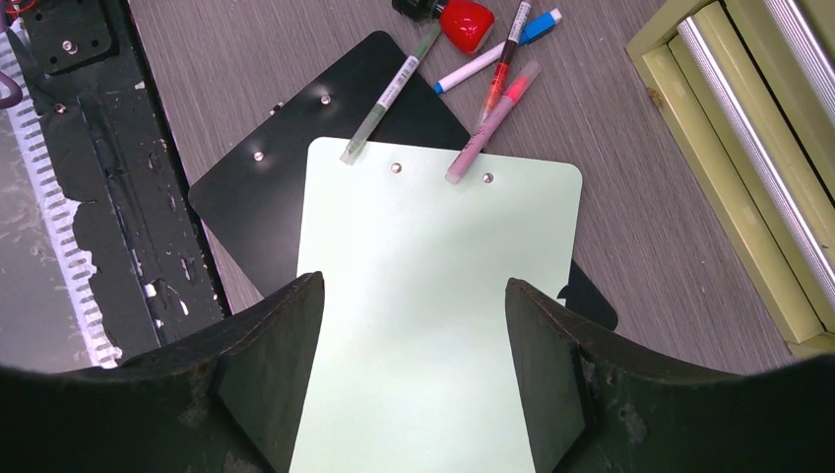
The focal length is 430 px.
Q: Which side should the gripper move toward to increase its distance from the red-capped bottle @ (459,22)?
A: left
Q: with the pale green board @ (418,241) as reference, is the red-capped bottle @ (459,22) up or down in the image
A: up
